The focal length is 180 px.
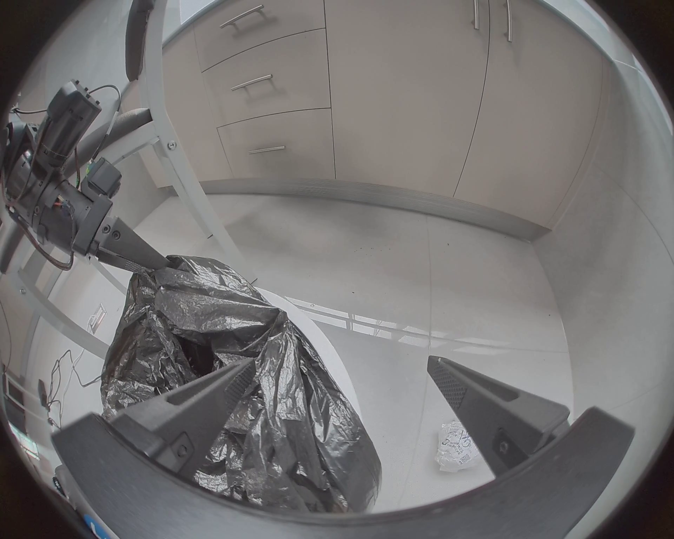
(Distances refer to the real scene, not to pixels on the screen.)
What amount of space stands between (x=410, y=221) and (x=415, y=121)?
315mm

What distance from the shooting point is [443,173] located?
0.438 metres

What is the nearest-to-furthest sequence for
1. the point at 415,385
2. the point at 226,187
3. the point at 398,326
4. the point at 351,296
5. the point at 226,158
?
the point at 415,385 < the point at 398,326 < the point at 351,296 < the point at 226,158 < the point at 226,187

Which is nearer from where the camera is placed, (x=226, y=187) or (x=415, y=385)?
(x=415, y=385)

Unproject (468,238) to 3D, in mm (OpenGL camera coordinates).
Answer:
(445, 106, -526)

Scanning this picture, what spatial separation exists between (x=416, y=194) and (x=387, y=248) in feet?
0.784

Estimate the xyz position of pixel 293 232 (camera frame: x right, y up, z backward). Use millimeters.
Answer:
(-142, 123, -579)

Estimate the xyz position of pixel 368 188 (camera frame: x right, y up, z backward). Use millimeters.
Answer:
(113, 291, -612)

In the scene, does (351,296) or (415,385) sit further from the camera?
(351,296)

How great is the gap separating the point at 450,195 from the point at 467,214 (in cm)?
13.7

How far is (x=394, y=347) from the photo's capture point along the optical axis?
34.1cm

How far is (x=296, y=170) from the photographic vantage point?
575 mm

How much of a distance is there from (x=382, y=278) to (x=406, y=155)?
13.81 inches

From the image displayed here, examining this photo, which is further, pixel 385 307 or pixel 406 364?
pixel 385 307

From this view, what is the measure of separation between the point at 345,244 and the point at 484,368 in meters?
0.468

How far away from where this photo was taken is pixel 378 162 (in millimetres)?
481

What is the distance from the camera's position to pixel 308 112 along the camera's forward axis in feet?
1.347

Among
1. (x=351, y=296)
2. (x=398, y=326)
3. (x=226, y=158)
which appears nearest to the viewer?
(x=398, y=326)

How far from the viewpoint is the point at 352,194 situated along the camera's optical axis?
2.136ft

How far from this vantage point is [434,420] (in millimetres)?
246

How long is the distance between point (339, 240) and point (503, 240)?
1.984ft

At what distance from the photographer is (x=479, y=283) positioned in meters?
0.417

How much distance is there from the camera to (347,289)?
43.2cm
